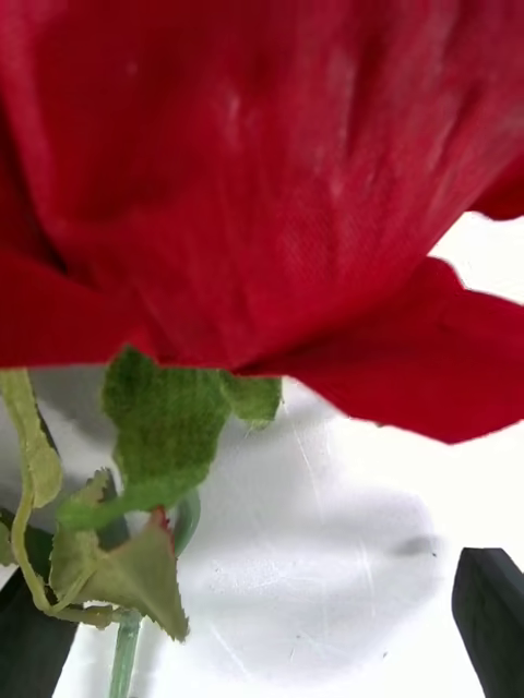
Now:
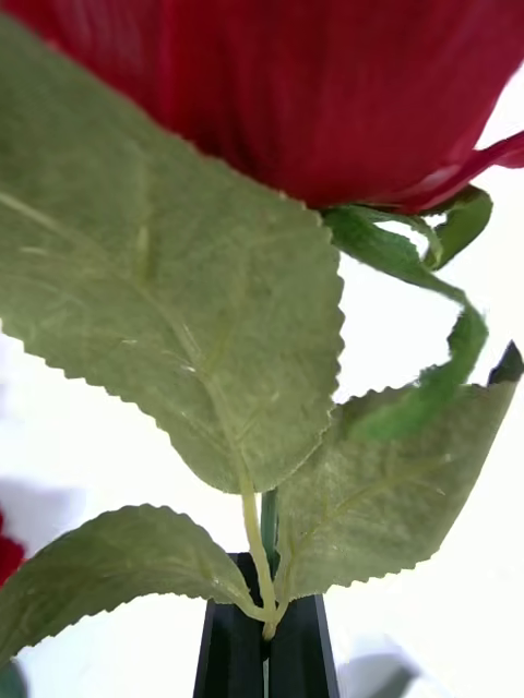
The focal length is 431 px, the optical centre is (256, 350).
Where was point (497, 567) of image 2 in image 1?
out of view
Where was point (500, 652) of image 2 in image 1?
out of view
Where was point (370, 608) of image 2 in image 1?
out of view
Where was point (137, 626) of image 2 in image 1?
[237, 682]
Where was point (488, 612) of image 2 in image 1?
out of view
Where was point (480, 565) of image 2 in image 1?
out of view
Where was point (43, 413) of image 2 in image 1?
out of view
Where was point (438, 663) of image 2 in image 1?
out of view
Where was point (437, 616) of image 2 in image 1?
out of view
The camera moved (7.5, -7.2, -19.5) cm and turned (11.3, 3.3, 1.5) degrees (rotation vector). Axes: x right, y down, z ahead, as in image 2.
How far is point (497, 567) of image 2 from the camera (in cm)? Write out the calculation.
In image 1: out of view, so can't triangulate
Depth: about 31.2 cm
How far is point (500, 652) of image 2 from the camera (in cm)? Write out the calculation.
In image 1: out of view, so can't triangulate
Depth: about 32.6 cm
